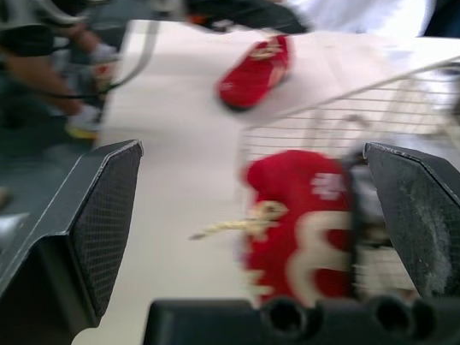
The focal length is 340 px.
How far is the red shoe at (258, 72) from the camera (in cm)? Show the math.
True span ≈ 6.0 cm
Edges: (245, 59), (273, 88)
Span in pixels = √((273 - 245)² + (88 - 59)²) = 40 px
Depth = focal length · true span / span in pixels = 340 · 6.0 / 40 = 51.0 cm
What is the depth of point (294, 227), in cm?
19.6
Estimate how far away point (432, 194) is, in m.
0.072
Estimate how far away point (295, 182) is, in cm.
20.8
